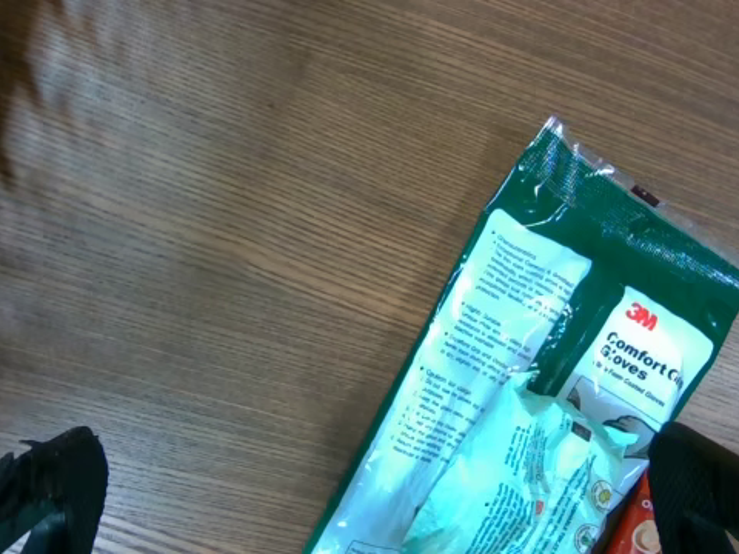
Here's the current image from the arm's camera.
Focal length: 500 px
pixel (584, 260) z distance from camera - 22.4 centimetres
depth reading for pixel (197, 308) - 22.4 centimetres
pixel (299, 68) to pixel (647, 337) dist - 20.2 centimetres
pixel (368, 146) ↔ pixel (613, 185) distance - 11.4 centimetres
